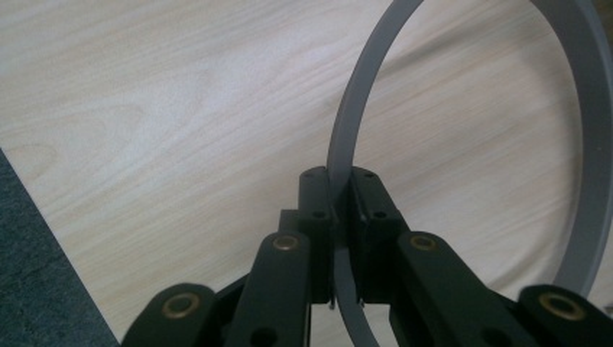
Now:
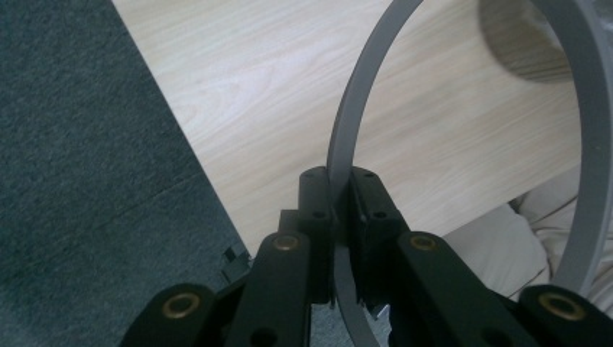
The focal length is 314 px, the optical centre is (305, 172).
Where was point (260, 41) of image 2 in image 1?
[183, 26]
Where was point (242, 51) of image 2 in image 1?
[147, 44]
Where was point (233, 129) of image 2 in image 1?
[131, 188]
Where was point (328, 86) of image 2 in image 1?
[310, 109]
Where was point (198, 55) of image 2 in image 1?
[61, 49]
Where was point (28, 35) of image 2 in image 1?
out of view
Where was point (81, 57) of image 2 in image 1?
hidden
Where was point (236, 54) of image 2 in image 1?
[136, 49]
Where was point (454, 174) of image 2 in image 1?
[522, 258]
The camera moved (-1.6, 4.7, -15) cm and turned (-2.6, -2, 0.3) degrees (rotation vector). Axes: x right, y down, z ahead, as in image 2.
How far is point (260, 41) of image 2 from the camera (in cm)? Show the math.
Same point in image 1: (183, 26)
Lens distortion: small
Without the rotation = (183, 26) rotated by (2.6, 2, -0.3) degrees = (192, 11)
Disparity in x = 192 - 260 = -68 px
Pixels from centre = 192 - 305 = -113 px
Depth = (focal length × move right - pixels from centre × move ahead) / disparity = (314 × (-1.6) - (-113) × (-15)) / (-68) = (-502.4 - 1695) / (-68) = -2197.4 / (-68) = 32.3 cm
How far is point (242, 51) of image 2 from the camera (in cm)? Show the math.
Same point in image 1: (147, 44)
Lens distortion: small
Without the rotation = (147, 44) rotated by (2.6, 2, -0.3) degrees = (157, 30)
Disparity in x = 157 - 242 = -85 px
Pixels from centre = 157 - 305 = -148 px
Depth = (focal length × move right - pixels from centre × move ahead) / disparity = (314 × (-1.6) - (-148) × (-15)) / (-85) = (-502.4 - 2220) / (-85) = -2722.4 / (-85) = 32.0 cm
